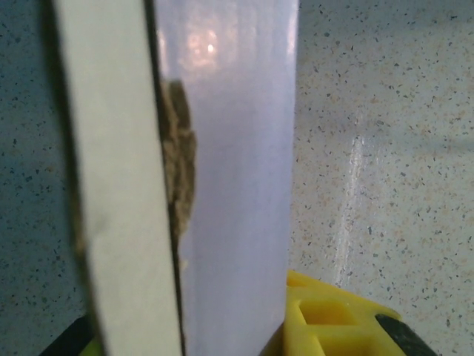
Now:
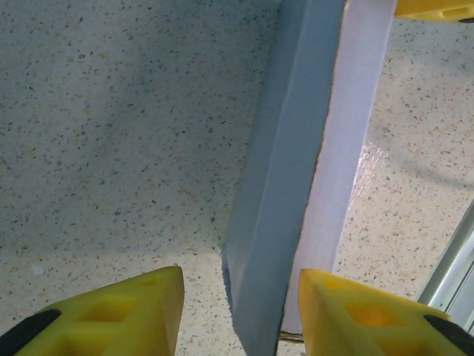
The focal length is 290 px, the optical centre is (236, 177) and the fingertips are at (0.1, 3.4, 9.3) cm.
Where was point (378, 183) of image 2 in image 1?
[394, 184]
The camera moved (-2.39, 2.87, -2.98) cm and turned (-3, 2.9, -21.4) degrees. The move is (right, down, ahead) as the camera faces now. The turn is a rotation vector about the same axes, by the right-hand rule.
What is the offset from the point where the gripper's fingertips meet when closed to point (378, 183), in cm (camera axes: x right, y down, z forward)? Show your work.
Match in image 1: (394, 184)
Lens distortion: small
Corrected for the turn = (394, 184) rotated by (3, -2.9, 21.4) degrees = (365, 222)
Shift in y = 222 - 183 = 39 px
Pixels from centre = 222 - 177 = 45 px
Depth = (focal length · move down - pixels from centre · move ahead) / shift = (290 · 2.87 - 45 · (-2.98)) / 39 = (832.3 - (-134.1)) / 39 = 966.4 / 39 = 24.8 cm
Right of the camera = (x - centre x) · depth / focal length = (378 - 236) · 24.8 / 290 = 12.1 cm
Down from the camera = (y - centre y) · depth / focal length = (183 - 177) · 24.8 / 290 = 0.5 cm
Offset = (right, down, depth) - fingertips = (12.1, 0.5, 24.8) - (0.1, 3.4, 9.3) = (12.0, -2.9, 15.5) cm
If I closed now, would that point be between the fingertips? no
